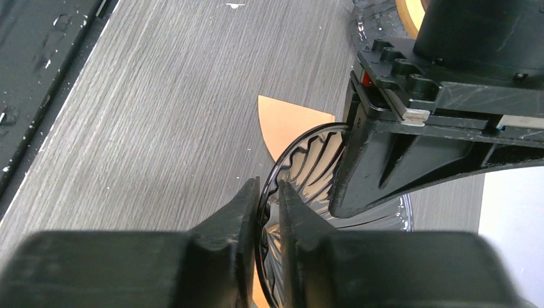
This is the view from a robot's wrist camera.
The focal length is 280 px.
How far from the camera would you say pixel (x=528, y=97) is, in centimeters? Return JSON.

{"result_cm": 10.0}

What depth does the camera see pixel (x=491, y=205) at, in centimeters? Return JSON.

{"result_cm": 56.9}

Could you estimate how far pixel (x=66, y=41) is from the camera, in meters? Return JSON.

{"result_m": 0.238}

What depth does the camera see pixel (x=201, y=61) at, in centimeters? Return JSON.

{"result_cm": 29.7}

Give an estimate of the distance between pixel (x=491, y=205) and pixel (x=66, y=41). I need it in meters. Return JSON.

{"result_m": 0.742}

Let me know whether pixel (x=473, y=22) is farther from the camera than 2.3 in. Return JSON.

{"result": true}

